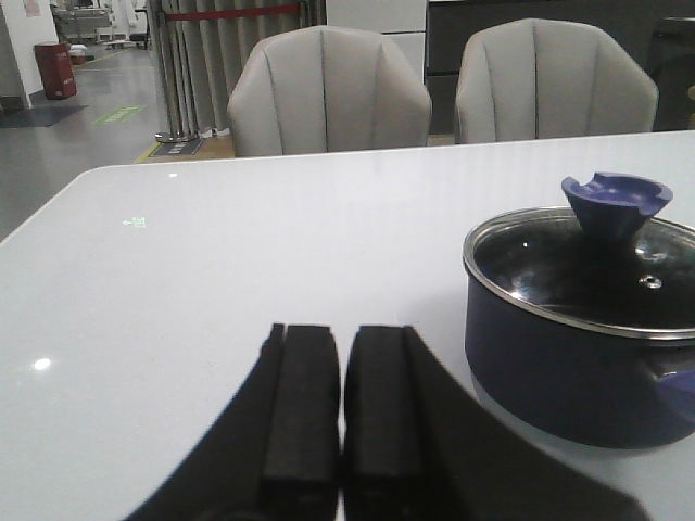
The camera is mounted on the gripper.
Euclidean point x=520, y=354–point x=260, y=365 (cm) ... 25.0
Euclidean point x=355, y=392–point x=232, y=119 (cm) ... 120.6
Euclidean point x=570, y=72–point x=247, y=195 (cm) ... 98.2
